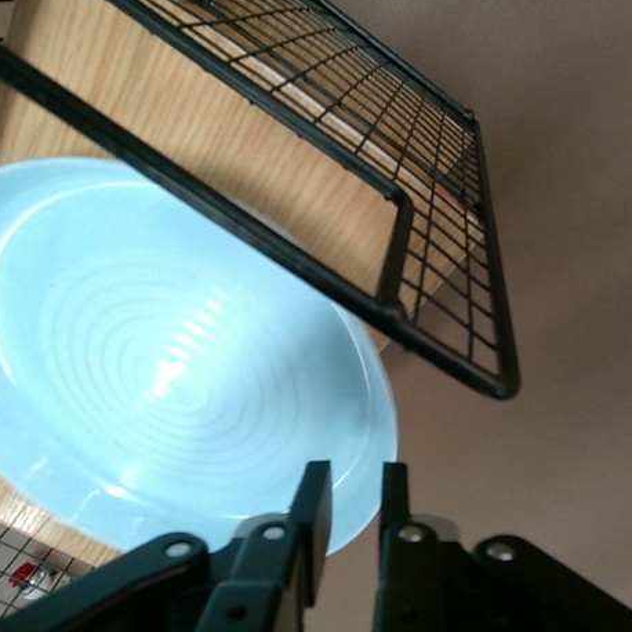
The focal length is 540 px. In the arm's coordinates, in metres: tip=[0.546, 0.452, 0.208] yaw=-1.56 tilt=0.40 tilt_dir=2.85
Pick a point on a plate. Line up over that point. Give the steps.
Plate: pixel (151, 377)
Where the gripper would land: (371, 441)
Error right in the picture: about -0.085 m
Error up in the picture: about 0.013 m
Picture right, in the arm's axes = (cos(yaw), sin(yaw)) = (cos(-1.56), sin(-1.56)) = (0.011, -1.000)
Picture up, in the arm's axes = (-sin(yaw), cos(yaw)) = (1.000, 0.011)
Move = error right * picture right + error up * picture up = -0.085 * (0.011, -1.000) + 0.013 * (1.000, 0.011) = (0.012, 0.085) m
Goal = tip + move = (0.546, 0.452) + (0.012, 0.085) = (0.558, 0.537) m
Length of the move = sqrt(0.012^2 + 0.085^2) = 0.086 m
Lined up before moving (within 0.02 m)? 0.086 >= 0.02, so no
